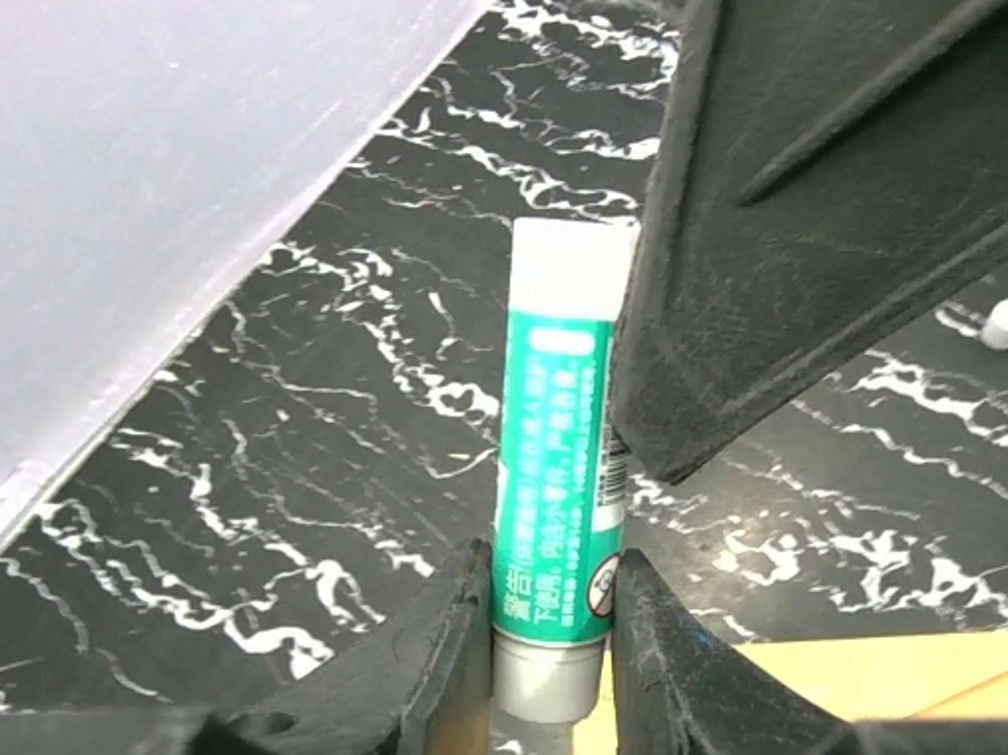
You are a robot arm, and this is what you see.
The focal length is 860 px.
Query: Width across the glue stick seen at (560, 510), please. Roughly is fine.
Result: 17 mm.
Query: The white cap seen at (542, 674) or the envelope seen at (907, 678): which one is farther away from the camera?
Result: The envelope.
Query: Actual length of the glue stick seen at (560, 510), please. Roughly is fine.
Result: 72 mm.
